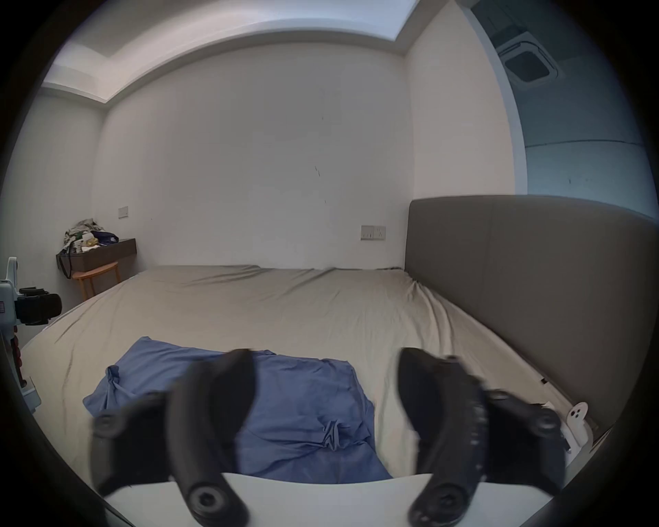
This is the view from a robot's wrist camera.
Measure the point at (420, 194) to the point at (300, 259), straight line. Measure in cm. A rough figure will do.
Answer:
~93 centimeters
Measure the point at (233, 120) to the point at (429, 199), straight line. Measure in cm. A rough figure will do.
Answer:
~140 centimeters
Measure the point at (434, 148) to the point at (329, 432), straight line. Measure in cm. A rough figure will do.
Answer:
~137 centimeters
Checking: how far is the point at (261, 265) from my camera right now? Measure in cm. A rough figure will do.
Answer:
Roughly 129 centimeters.
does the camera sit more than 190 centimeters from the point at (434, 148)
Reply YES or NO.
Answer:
NO.
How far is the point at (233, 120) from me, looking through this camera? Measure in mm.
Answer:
1014 millimeters or so.
